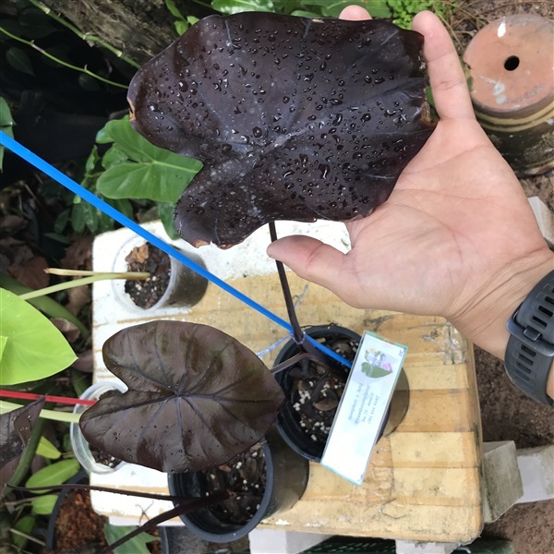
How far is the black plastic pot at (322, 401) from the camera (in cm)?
49.9
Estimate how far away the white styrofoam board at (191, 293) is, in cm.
61.7
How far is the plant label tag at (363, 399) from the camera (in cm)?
46.1
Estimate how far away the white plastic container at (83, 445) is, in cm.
60.8
